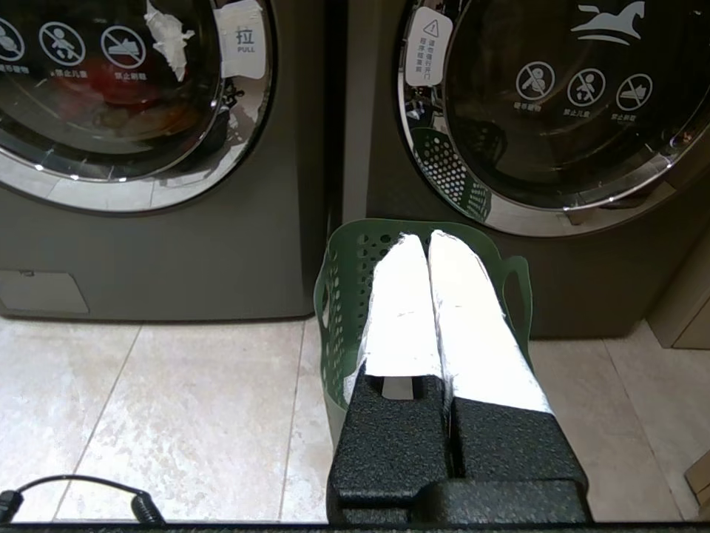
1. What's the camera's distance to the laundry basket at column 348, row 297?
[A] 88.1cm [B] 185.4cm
A
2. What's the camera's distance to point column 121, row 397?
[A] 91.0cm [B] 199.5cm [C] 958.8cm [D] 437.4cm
A
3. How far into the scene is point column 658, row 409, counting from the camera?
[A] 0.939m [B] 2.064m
A
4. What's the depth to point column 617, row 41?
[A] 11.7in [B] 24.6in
B
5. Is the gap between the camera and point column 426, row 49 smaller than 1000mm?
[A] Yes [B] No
A
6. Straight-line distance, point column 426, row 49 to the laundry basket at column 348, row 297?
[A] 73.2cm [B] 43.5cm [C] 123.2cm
B
